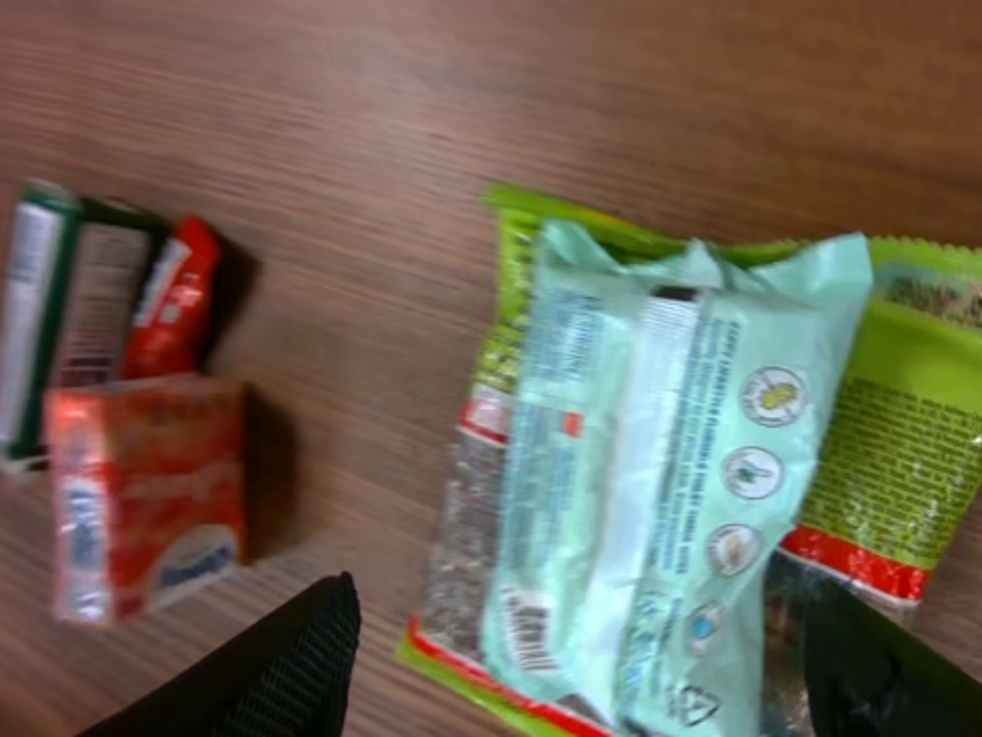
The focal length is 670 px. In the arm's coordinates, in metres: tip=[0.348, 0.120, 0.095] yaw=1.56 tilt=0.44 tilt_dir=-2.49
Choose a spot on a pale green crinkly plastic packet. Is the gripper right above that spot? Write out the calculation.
Pale green crinkly plastic packet: pixel (688, 349)
Where the gripper would land: (650, 501)
Offset right in the image ≈ 0.008 m
Offset up in the image ≈ 0.035 m
Image right, in the arm's axes = (cos(yaw), sin(yaw)) = (cos(1.56), sin(1.56)) = (0.011, 1.000)
Image up, in the arm's axes = (-sin(yaw), cos(yaw)) = (-1.000, 0.011)
Move = offset right * image right + offset up * image up = 0.008 * (0.011, 1.000) + 0.035 * (-1.000, 0.011) = (-0.035, 0.008) m
New position = tip + move = (0.348, 0.120) + (-0.035, 0.008) = (0.313, 0.128) m
Distance to move = sqrt((-0.035)^2 + 0.008^2) = 0.036 m
Lined up (within 0.02 m)? 0.036 >= 0.02, so no
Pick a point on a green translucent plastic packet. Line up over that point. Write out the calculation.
Green translucent plastic packet: pixel (978, 316)
Where the gripper would land: (650, 501)
Offset right in the image ≈ 0.071 m
Offset up in the image ≈ 0.043 m
Image right, in the arm's axes = (cos(yaw), sin(yaw)) = (cos(1.56), sin(1.56)) = (0.011, 1.000)
Image up, in the arm's axes = (-sin(yaw), cos(yaw)) = (-1.000, 0.011)
Move = offset right * image right + offset up * image up = 0.071 * (0.011, 1.000) + 0.043 * (-1.000, 0.011) = (-0.042, 0.071) m
New position = tip + move = (0.348, 0.120) + (-0.042, 0.071) = (0.306, 0.191) m
Distance to move = sqrt((-0.042)^2 + 0.071^2) = 0.082 m
Lined up before the move (within 0.02 m)? 0.082 >= 0.02, so no
